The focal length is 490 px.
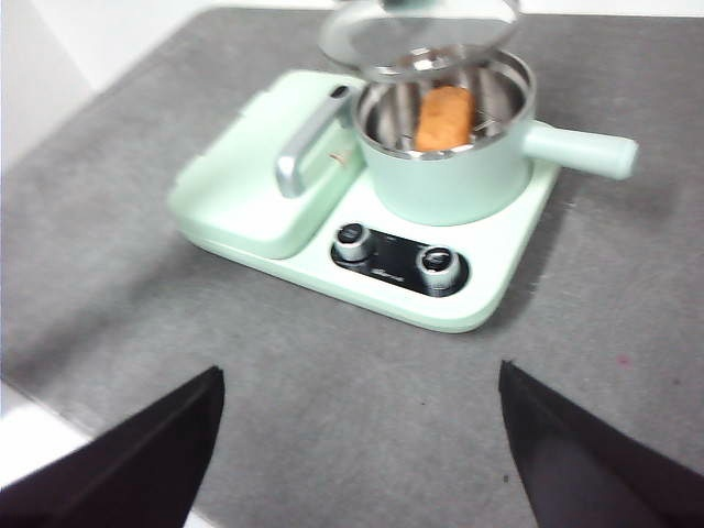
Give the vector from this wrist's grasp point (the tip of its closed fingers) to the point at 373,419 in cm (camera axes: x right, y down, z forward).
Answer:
(0.9, 10.0, 28.7)

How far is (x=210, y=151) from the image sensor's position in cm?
55.9

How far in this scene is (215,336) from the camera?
0.502 m

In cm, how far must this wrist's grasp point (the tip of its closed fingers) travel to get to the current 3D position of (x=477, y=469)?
28.8

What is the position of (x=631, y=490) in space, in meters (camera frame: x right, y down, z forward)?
(0.039, 0.033, 0.071)

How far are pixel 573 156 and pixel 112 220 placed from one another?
22.27 inches

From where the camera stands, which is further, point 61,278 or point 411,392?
point 61,278

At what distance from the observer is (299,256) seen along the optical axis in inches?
18.57

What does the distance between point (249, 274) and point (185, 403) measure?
1.484ft

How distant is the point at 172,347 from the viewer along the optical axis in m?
0.507

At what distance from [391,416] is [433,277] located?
0.119 meters

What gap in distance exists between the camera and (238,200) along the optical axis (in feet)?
1.621

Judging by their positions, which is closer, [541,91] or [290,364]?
[290,364]

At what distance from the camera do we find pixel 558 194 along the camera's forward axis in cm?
51.4

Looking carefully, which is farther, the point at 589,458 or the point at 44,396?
the point at 44,396

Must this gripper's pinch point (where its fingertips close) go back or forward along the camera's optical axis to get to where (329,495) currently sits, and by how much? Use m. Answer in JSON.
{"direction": "forward", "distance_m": 0.258}

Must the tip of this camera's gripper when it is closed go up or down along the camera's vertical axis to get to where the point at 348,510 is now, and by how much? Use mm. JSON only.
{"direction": "down", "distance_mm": 156}

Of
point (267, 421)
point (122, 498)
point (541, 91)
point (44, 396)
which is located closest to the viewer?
point (122, 498)

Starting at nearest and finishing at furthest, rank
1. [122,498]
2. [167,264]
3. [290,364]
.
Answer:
1. [122,498]
2. [290,364]
3. [167,264]

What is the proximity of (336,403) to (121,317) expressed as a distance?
27.8 centimetres

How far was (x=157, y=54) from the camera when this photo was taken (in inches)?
37.67

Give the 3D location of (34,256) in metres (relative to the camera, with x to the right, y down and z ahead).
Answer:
(-0.426, -0.007, 0.651)

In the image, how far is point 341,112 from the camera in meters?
0.493

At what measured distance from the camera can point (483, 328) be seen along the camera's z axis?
0.438m

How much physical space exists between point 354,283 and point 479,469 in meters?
0.178

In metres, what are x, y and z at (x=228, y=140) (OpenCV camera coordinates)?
(-0.151, -0.139, 0.566)

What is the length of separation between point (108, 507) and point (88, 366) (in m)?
0.506
